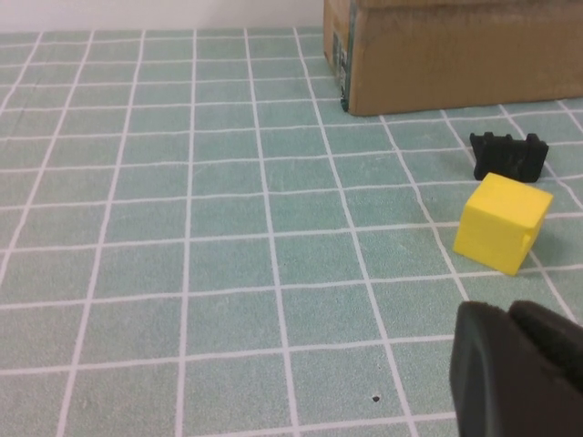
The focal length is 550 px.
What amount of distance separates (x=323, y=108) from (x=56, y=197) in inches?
8.48

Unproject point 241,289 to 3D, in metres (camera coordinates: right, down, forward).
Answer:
(-0.026, 0.032, 0.306)

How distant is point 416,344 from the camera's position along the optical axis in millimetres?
280

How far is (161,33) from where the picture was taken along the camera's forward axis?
560 millimetres

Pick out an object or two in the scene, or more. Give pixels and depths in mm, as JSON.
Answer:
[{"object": "yellow block", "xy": [503, 221], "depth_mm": 295}]

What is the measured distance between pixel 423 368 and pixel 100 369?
0.155 meters

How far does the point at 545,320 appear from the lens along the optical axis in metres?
0.095

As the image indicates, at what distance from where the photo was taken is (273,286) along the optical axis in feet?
1.008

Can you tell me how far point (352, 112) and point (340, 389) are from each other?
250 mm

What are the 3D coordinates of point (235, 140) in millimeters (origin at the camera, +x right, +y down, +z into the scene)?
(-40, -68, 417)

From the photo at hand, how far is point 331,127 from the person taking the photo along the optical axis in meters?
0.432

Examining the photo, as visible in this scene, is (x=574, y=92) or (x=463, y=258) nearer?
(x=463, y=258)

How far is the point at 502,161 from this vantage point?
371 millimetres

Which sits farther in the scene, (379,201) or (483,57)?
(483,57)

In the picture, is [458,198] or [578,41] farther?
[578,41]

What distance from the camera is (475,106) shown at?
45.3 cm

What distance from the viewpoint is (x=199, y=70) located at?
50.0cm

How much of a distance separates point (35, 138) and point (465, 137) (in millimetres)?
323
